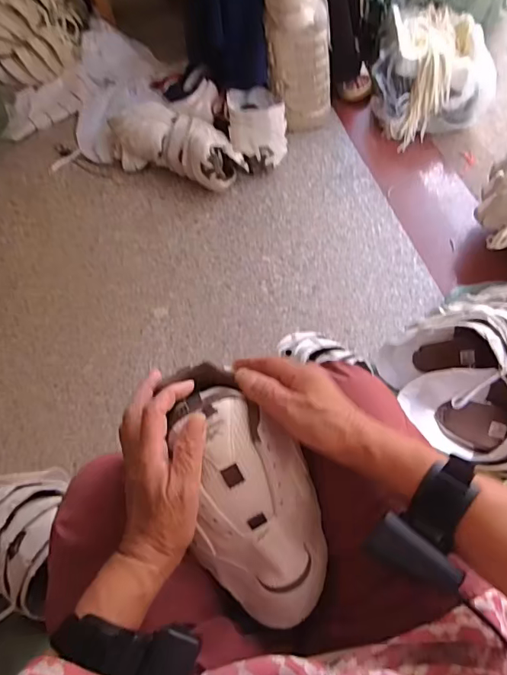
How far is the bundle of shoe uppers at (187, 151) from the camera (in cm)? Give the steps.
Edge pixels: (111, 132), (247, 165)
Physical size ~ 37.5 cm
Size in pixels = sqrt((247 - 111)**2 + (165 - 132)**2) = 140 px
Focal length ~ 460 px
Distance = focal length * physical size / size in pixels = 460 * 37.5 / 140 = 123.2 cm
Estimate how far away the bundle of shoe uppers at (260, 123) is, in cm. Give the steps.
Edge pixels: (257, 87), (257, 168)
Physical size ~ 22.4 cm
Size in pixels = 168 - 87 = 81 px
Distance = focal length * physical size / size in pixels = 460 * 22.4 / 81 = 127.2 cm
